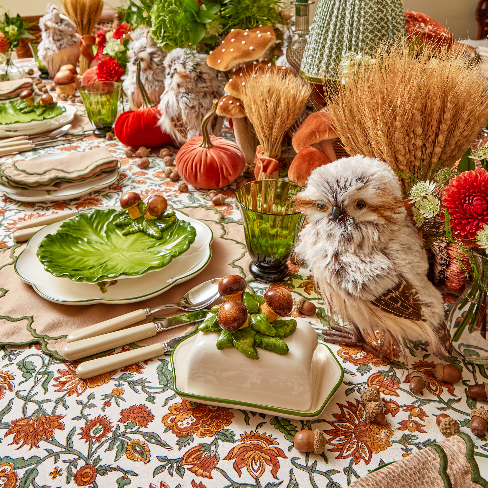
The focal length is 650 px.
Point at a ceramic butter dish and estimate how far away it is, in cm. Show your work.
Pixel: (255, 373)
Edge pixels: (187, 371), (311, 371)
Size in the image = 311 - 187 = 124 px
Real size ≈ 12.9 cm
Depth = focal length * real size / size in the image = 650 * 12.9 / 124 = 67.6 cm
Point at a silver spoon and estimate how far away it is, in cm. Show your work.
Pixel: (136, 315)
Edge pixels: (66, 339), (217, 289)
Size in the image = sqrt((217 - 66)^2 + (339 - 289)^2) = 159 px
Real size ≈ 19.7 cm
Depth = focal length * real size / size in the image = 650 * 19.7 / 159 = 80.5 cm
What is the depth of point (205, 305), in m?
0.817
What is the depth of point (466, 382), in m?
0.720
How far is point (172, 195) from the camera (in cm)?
113.4
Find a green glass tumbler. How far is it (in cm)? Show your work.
Pixel: (269, 226)
Edge pixels: (267, 179), (271, 281)
Size in the image = sqrt((271 - 267)^2 + (281 - 179)^2) = 102 px
Real size ≈ 13.6 cm
Depth = focal length * real size / size in the image = 650 * 13.6 / 102 = 86.7 cm
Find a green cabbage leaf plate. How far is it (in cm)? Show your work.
Pixel: (108, 248)
Edge pixels: (37, 252), (190, 244)
Size in the image = sqrt((190 - 37)^2 + (252 - 244)^2) = 153 px
Real size ≈ 21.1 cm
Depth = focal length * real size / size in the image = 650 * 21.1 / 153 = 89.6 cm
